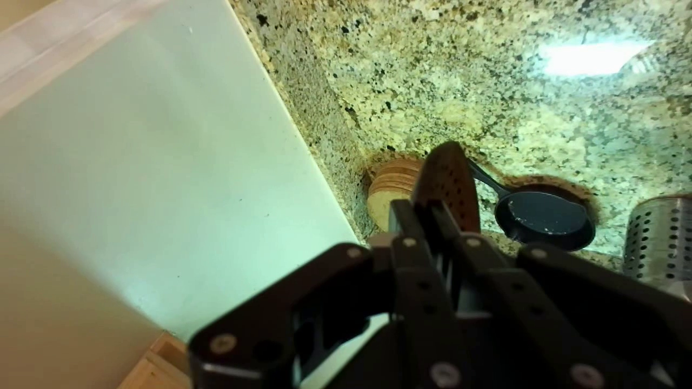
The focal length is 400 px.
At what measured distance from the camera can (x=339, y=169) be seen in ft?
2.589

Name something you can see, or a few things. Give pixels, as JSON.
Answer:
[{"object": "spoon", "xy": [451, 181]}]

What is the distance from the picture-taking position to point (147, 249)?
51.1cm

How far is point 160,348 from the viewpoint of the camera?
50.9 centimetres

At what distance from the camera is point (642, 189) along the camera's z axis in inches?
22.24

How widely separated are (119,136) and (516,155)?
22.10 inches

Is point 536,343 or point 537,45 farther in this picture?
point 537,45

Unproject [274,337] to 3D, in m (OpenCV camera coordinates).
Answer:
(-0.016, 0.031, 0.085)

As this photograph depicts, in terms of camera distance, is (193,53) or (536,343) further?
(193,53)

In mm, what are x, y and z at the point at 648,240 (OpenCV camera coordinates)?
(397, 59, 525)

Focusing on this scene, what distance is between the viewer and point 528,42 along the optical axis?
1.616ft

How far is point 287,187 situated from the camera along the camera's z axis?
70.2 centimetres

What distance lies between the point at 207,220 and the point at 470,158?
44.3 centimetres

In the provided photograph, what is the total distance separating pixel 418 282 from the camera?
3.86 inches

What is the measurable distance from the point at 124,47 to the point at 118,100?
0.061 m

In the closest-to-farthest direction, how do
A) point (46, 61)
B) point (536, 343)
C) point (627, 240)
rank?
point (536, 343) < point (46, 61) < point (627, 240)

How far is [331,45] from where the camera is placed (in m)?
0.655

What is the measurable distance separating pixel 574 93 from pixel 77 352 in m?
0.682
